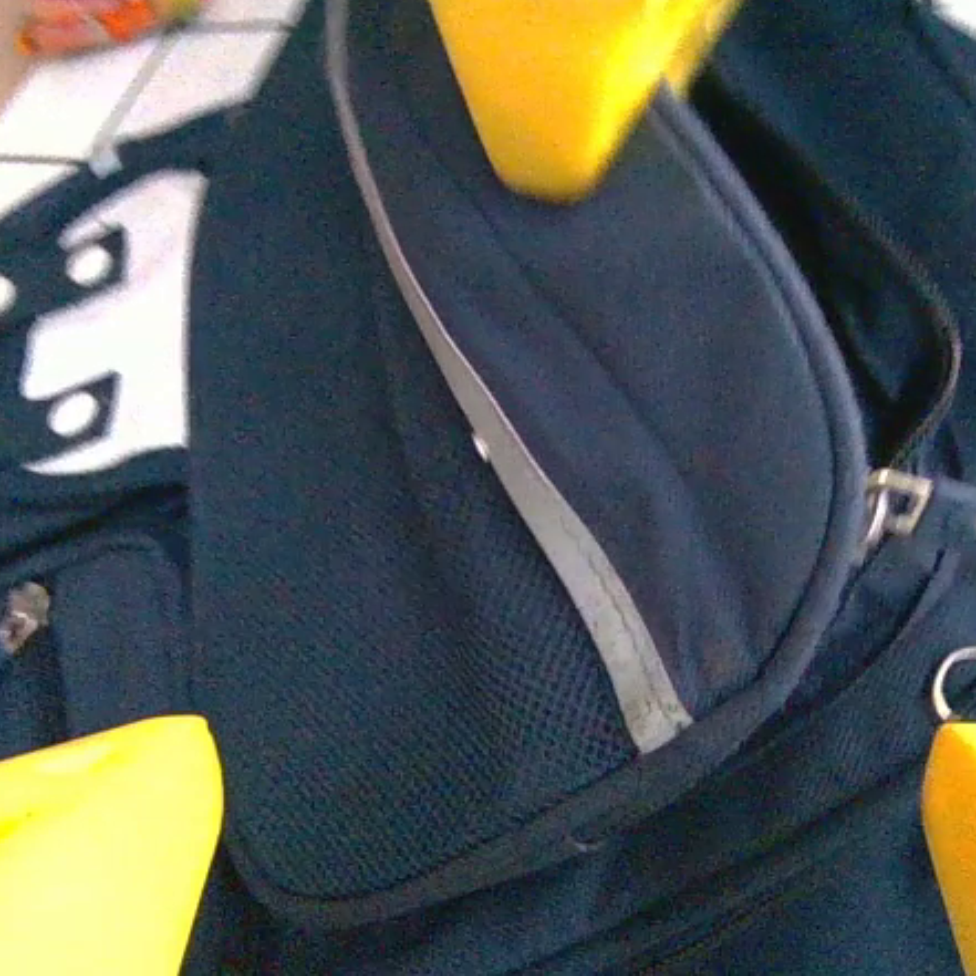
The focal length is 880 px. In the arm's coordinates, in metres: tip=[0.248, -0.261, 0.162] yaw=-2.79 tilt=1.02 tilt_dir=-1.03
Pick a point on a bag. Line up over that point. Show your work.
Bag: pixel (594, 532)
Where the gripper would land: (692, 845)
Error right in the picture ≈ -0.006 m
Error up in the picture ≈ 0.043 m
Picture right, in the arm's axes = (cos(yaw), sin(yaw)) = (cos(-2.79), sin(-2.79)) = (-0.939, -0.344)
Picture up, in the arm's axes = (-sin(yaw), cos(yaw)) = (0.344, -0.939)
Move = error right × picture right + error up × picture up = -0.006 × (-0.939, -0.344) + 0.043 × (0.344, -0.939) = (0.020, -0.038) m
New position = tip + move = (0.248, -0.261) + (0.020, -0.038) = (0.268, -0.299) m
Length of the move = √(0.020² + (-0.038)²) = 0.043 m
Lined up before moving (within 0.02 m)? 0.043 ≥ 0.02, so no
